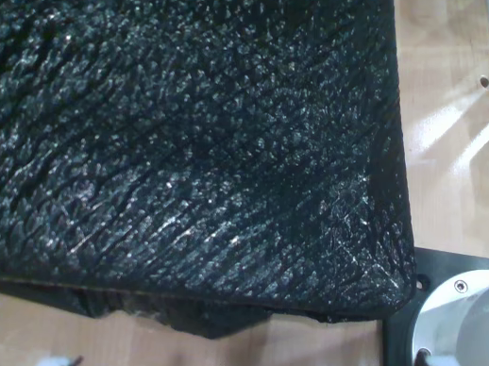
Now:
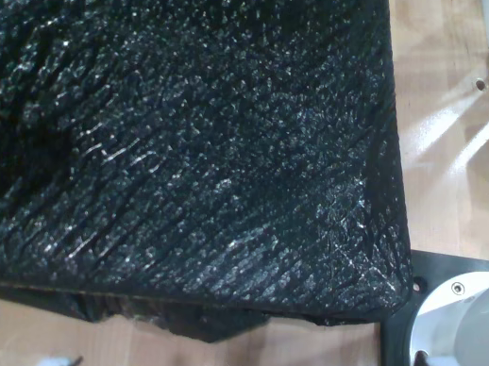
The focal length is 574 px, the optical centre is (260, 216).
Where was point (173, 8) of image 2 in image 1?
[176, 2]
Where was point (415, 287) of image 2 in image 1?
[418, 284]
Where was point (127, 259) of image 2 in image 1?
[129, 255]
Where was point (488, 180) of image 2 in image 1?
out of view
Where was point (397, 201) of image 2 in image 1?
[401, 198]
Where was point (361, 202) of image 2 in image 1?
[364, 198]
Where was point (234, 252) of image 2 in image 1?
[237, 248]
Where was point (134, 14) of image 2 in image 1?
[137, 8]
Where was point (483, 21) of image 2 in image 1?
[488, 18]
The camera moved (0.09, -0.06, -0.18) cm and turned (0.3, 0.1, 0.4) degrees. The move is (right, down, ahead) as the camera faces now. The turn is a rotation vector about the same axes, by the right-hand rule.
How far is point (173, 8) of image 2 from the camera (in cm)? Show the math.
In image 1: (176, 2)
Lens distortion: small
With the camera's turn undone = (176, 2) rotated by (-0.3, -0.1, -0.4) degrees = (174, 6)
Disparity in y = 6 − 8 = -2 px, too small to triangulate
Depth by eye ≈ 31.8 cm
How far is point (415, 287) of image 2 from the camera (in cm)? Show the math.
In image 1: (418, 284)
Lens distortion: small
With the camera's turn undone = (418, 284) rotated by (-0.3, -0.1, -0.4) degrees = (418, 286)
Disparity in x = 418 − 415 = 3 px, too small to triangulate
Depth by eye ≈ 37.3 cm
